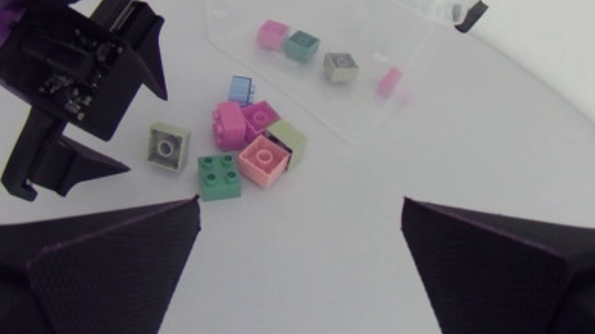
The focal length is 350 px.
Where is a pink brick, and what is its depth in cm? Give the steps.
Pixel: (263, 159)
Edges: (248, 177), (277, 145)
Apparent size = sqrt((277 - 248)^2 + (177 - 145)^2) = 43 px
Physical size: about 3.7 cm
Distance from the camera = focal length * physical size / apparent size = 350 * 3.7 / 43 = 30.1 cm
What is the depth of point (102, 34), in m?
0.130
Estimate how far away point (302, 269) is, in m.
0.244
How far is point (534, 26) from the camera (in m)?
0.532
